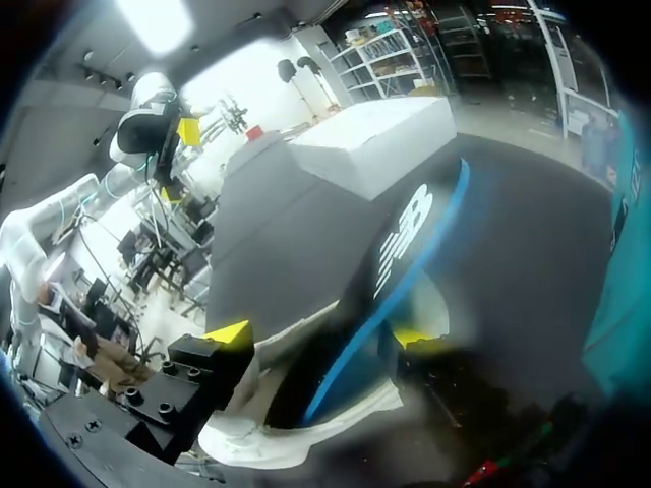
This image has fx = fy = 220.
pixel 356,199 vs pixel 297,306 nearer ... pixel 297,306
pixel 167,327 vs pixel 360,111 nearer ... pixel 360,111
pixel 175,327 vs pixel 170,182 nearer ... pixel 170,182
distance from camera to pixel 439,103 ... 316 millimetres
